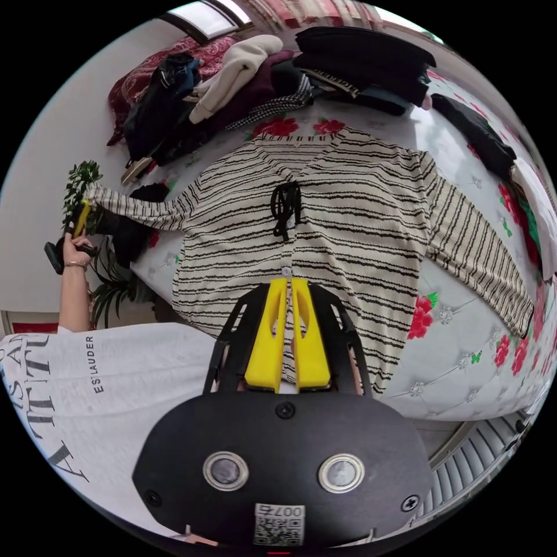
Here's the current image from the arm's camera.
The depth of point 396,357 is 15.3 cm.
